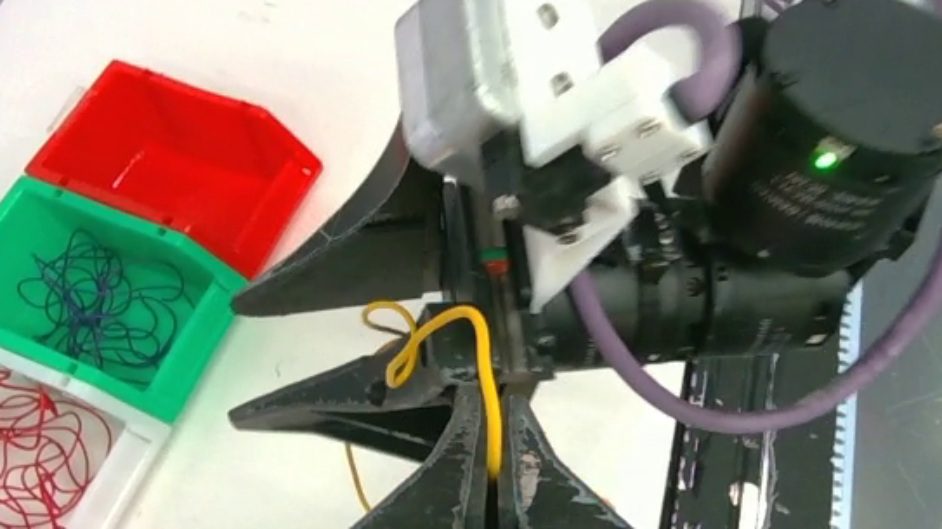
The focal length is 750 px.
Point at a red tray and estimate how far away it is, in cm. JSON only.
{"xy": [169, 150], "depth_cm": 65.5}
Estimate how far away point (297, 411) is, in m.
0.245
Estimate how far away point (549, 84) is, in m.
0.151
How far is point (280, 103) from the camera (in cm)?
68.2
